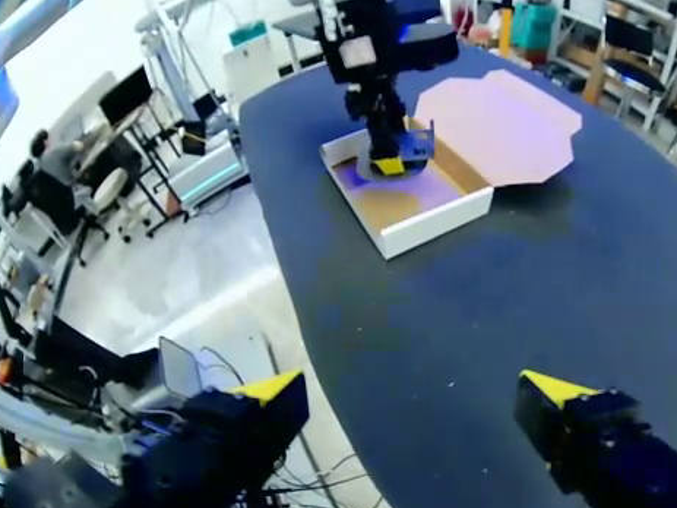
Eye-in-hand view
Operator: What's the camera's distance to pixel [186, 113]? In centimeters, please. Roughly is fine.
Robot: 162 centimeters
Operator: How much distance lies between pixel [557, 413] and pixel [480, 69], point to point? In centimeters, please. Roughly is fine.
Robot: 78 centimeters
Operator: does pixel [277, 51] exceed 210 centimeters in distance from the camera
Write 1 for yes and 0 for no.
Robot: 1
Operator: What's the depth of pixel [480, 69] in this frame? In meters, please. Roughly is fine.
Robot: 0.60 meters
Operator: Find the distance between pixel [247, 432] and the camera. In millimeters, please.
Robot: 71 millimeters
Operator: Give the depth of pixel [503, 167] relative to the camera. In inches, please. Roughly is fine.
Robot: 12 inches
